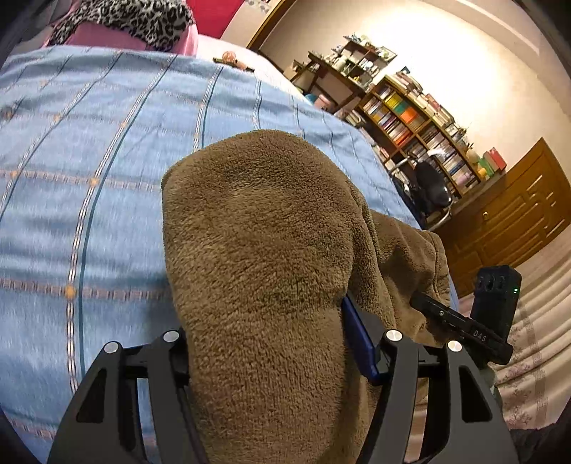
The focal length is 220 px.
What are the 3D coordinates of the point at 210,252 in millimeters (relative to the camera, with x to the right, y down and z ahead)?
(-29, 7, 86)

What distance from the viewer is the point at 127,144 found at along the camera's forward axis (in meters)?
0.229

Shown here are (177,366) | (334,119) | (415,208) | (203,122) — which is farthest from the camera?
(415,208)

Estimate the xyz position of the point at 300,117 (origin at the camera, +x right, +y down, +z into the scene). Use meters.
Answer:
(0.055, -0.350, 0.585)

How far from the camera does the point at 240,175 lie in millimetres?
104

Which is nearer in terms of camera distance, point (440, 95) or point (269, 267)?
point (269, 267)

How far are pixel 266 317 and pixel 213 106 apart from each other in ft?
1.518

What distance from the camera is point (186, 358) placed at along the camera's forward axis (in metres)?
0.072

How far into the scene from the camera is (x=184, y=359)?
0.231ft

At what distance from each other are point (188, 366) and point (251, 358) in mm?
25

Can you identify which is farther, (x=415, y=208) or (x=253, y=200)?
(x=415, y=208)

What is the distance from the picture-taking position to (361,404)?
79 millimetres

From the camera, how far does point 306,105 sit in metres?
0.649

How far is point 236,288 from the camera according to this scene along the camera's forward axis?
0.082 meters

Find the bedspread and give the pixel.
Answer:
[89, 160]

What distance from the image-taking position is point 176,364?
66 mm

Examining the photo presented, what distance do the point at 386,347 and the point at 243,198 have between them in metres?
0.090

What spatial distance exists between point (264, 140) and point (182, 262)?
77 mm
